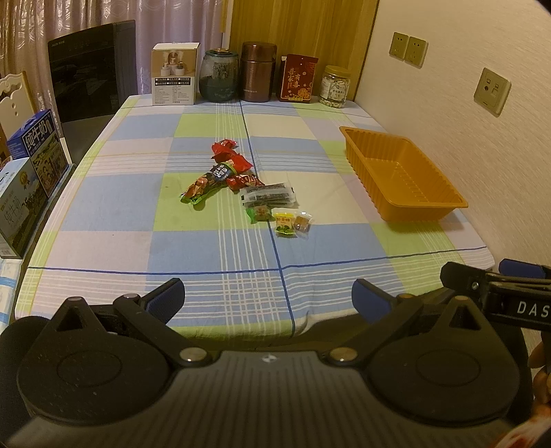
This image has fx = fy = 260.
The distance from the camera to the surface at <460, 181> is 49.1 centimeters.
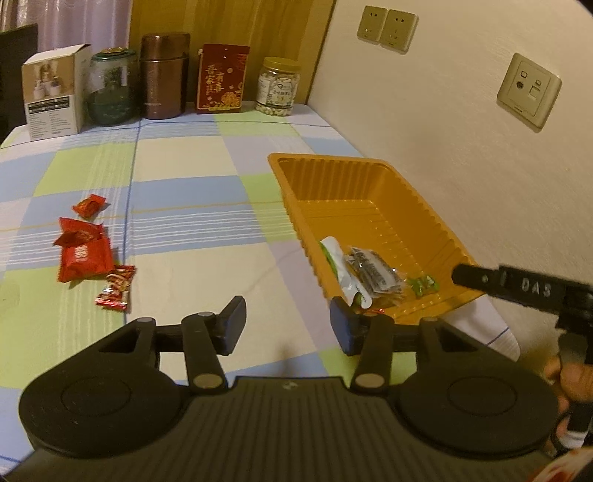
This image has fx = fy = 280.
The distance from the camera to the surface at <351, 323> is 10.4 centimeters.
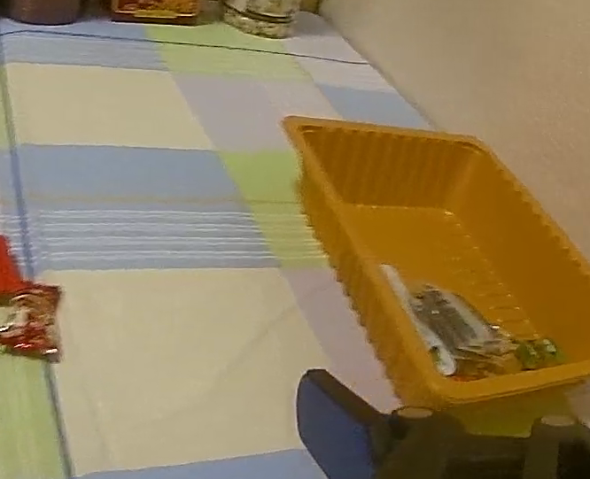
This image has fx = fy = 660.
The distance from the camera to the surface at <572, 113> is 58.5 centimeters.
